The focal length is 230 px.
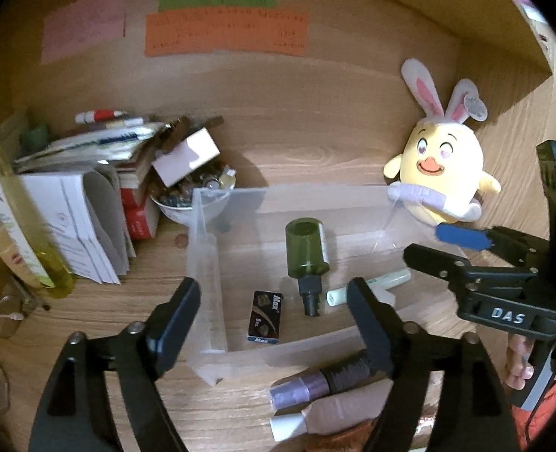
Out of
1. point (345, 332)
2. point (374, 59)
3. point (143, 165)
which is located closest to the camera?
point (345, 332)

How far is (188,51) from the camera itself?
207 millimetres

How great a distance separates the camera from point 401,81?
0.944 feet

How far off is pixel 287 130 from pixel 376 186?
149 mm

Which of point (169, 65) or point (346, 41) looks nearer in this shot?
point (169, 65)

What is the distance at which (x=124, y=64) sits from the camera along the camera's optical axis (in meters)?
0.187

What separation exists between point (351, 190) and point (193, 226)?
0.577 ft

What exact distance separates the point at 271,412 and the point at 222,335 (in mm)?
79

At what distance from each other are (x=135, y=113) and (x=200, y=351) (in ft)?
0.953

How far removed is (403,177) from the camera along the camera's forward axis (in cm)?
34.6

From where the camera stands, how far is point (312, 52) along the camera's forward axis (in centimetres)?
24.3

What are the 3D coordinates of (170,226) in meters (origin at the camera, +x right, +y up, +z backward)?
(-0.140, -0.002, -0.279)

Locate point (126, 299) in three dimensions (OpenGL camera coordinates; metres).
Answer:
(-0.155, -0.077, -0.193)

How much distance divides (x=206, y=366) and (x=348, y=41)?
38.5 cm

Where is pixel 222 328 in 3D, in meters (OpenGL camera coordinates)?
(-0.049, -0.091, -0.185)

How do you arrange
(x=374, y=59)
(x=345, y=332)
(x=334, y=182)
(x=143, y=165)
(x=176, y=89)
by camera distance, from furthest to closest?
(x=334, y=182) > (x=374, y=59) > (x=176, y=89) > (x=143, y=165) > (x=345, y=332)

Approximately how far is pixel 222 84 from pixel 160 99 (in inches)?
3.29

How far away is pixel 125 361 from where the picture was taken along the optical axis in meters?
0.052

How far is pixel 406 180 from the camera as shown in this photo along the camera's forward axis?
1.092 feet

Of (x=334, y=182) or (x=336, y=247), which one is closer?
(x=336, y=247)

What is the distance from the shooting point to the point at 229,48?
21.9 cm

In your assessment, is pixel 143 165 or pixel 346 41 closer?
pixel 143 165

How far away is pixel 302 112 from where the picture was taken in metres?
0.300
